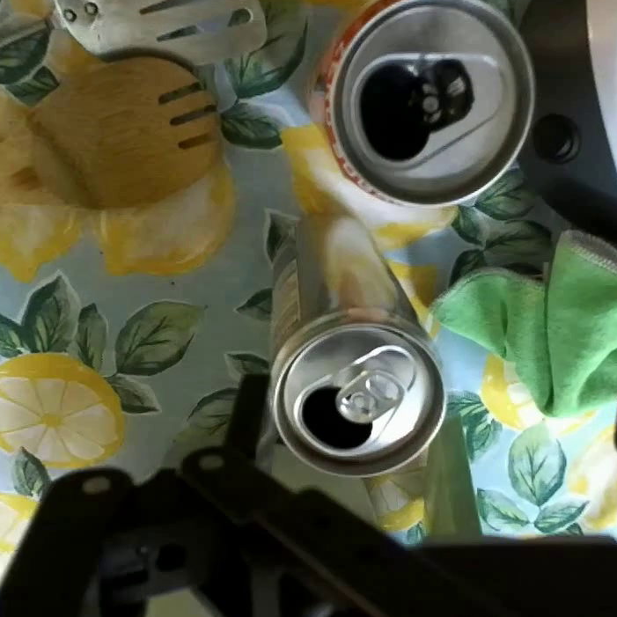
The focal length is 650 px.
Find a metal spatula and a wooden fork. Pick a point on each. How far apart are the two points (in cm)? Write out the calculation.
Metal spatula: pixel (175, 25), depth ~ 28.2 cm
Wooden fork: pixel (112, 135), depth ~ 30.6 cm
Difference across the image ~ 5.5 cm
Depth difference = 30.6 - 28.2 = 2.4 cm
Distance = sqrt(difference across the image**2 + depth difference**2) = sqrt(5.5**2 + 2.4**2) = 6.0 cm
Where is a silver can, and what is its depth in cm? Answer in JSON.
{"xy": [359, 400], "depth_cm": 19.6}
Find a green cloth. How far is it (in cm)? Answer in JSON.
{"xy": [597, 328], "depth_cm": 30.0}
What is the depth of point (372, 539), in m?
0.088
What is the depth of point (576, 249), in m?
0.293
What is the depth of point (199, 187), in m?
0.320
